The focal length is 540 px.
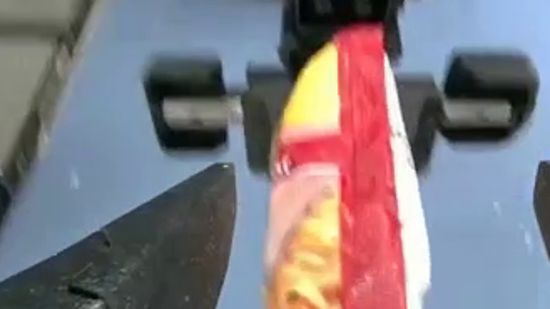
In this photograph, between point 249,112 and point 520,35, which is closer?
point 249,112

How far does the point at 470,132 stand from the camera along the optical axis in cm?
26.4

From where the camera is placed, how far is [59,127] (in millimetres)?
475

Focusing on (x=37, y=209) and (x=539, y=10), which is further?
(x=539, y=10)

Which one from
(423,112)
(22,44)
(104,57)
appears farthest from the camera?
(22,44)

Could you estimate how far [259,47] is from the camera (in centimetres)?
53.0

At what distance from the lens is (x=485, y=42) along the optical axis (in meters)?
0.534

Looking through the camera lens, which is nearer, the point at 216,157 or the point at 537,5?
the point at 216,157

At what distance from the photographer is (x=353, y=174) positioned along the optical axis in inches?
4.81

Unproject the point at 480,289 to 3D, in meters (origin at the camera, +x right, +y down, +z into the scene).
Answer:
(0.148, 0.097, 0.386)

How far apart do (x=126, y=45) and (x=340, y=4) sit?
0.347 metres

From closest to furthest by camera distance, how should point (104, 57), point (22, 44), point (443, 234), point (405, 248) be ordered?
point (405, 248)
point (443, 234)
point (104, 57)
point (22, 44)

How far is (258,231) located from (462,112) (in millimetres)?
205

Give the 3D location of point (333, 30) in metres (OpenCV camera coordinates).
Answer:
(0.027, -0.057, 0.246)

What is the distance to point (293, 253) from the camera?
0.119 metres

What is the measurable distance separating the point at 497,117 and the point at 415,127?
0.160 feet

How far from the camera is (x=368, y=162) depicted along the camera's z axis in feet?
0.403

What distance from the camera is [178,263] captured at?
81mm

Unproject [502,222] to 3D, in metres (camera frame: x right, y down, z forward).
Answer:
(0.178, 0.054, 0.414)

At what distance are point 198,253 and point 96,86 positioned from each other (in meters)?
0.444

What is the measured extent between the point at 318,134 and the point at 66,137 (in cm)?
37.9

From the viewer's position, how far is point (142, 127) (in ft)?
1.555

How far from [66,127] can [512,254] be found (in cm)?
37.1
